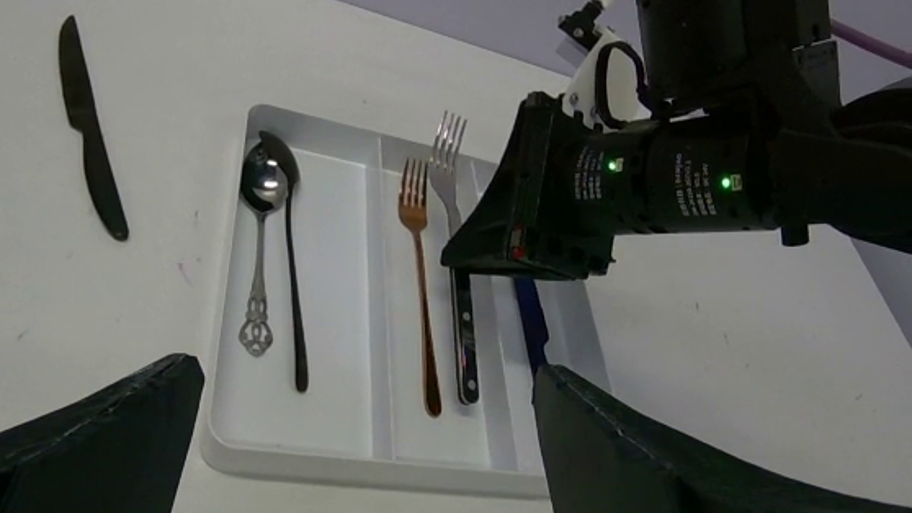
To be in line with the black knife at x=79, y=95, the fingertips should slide 215 mm left.
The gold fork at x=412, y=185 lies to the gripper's right.
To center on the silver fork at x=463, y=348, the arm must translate right.
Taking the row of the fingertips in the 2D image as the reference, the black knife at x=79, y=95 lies above it.
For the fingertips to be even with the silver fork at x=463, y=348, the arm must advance 169 mm.
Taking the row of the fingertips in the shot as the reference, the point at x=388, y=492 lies below it.
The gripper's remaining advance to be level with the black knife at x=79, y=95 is 315 mm.
